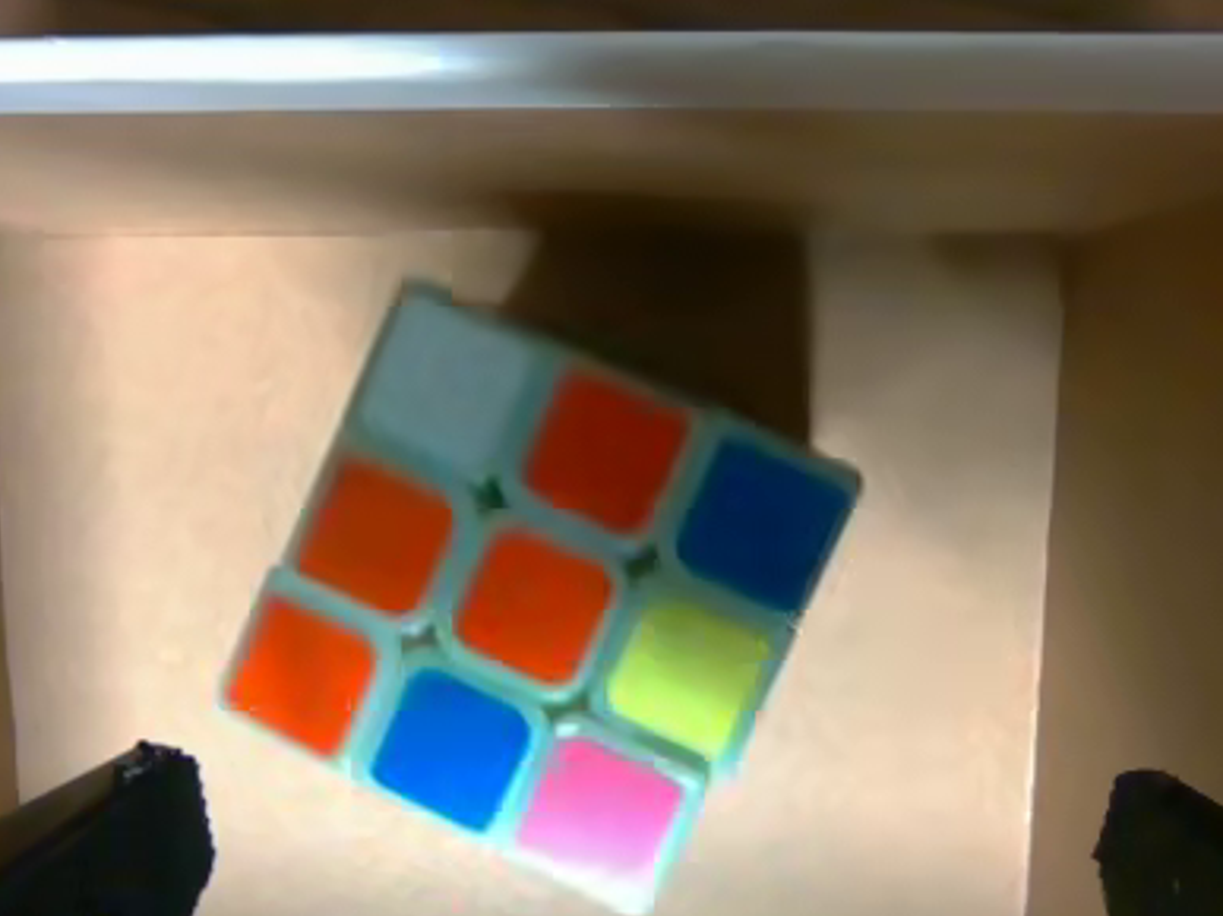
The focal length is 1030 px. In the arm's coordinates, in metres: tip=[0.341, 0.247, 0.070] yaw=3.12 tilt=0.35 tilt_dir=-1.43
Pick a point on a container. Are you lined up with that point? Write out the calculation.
Container: at (589, 67)
Spot straight below the gripper: (655, 759)
Error right in the image ≈ -0.003 m
Error up in the image ≈ 0.065 m
Image right, in the arm's axes = (cos(yaw), sin(yaw)) = (cos(3.12), sin(3.12)) = (-1.000, 0.022)
Image up, in the arm's axes = (-sin(yaw), cos(yaw)) = (-0.022, -1.000)
Move = error right * image right + error up * image up = -0.003 * (-1.000, 0.022) + 0.065 * (-0.022, -1.000) = (0.002, -0.065) m
Target = tip + move = (0.341, 0.247) + (0.002, -0.065) = (0.343, 0.182) m
Length of the move = sqrt(0.002^2 + (-0.065)^2) = 0.065 m
Lined up (within 0.02 m)? 0.065 >= 0.02, so no
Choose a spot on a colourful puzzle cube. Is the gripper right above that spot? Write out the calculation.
Colourful puzzle cube: at (538, 598)
Spot straight below the gripper: (655, 759)
Error right in the image ≈ -0.013 m
Error up in the image ≈ 0.019 m
Image right, in the arm's axes = (cos(yaw), sin(yaw)) = (cos(3.12), sin(3.12)) = (-1.000, 0.022)
Image up, in the arm's axes = (-sin(yaw), cos(yaw)) = (-0.022, -1.000)
Move = error right * image right + error up * image up = -0.013 * (-1.000, 0.022) + 0.019 * (-0.022, -1.000) = (0.013, -0.019) m
Target = tip + move = (0.341, 0.247) + (0.013, -0.019) = (0.354, 0.228) m
Length of the move = sqrt(0.013^2 + (-0.019)^2) = 0.023 m
Lined up (within 0.02 m)? 0.023 >= 0.02, so no
